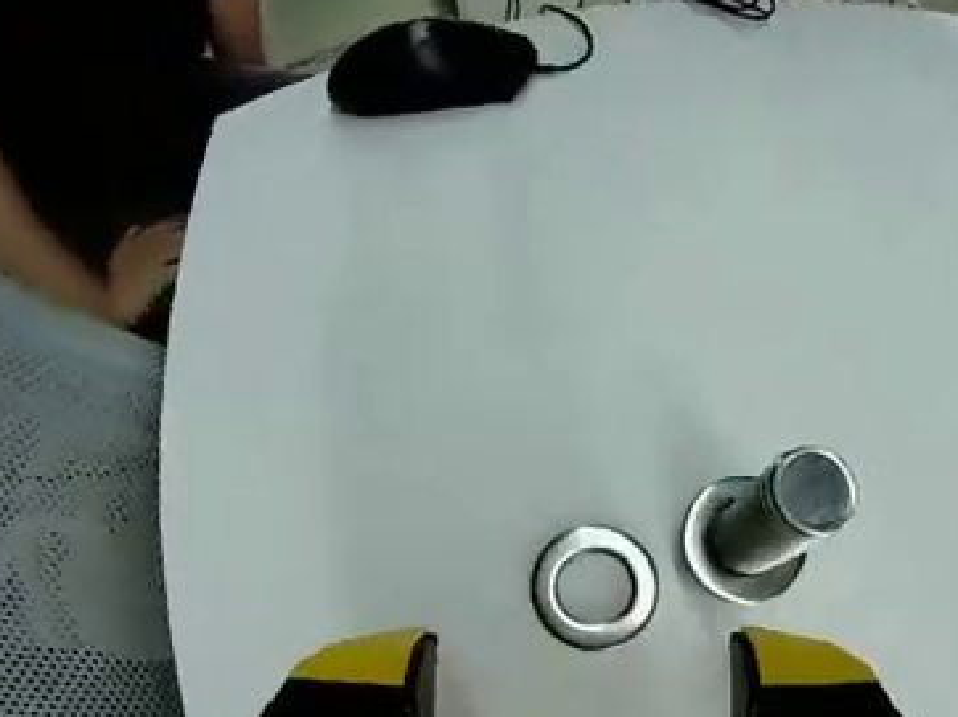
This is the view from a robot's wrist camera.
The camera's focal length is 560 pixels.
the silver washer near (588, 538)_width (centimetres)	4
